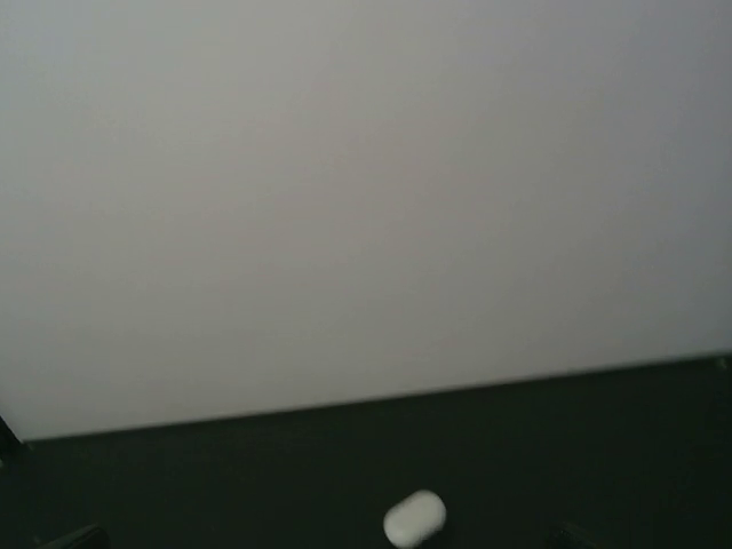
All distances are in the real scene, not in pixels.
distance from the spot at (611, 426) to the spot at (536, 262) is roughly 20 cm
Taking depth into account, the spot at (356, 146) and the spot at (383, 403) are 36 cm apart.
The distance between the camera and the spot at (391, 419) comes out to 68 cm.
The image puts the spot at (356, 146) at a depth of 56 cm.
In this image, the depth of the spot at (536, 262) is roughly 61 cm.
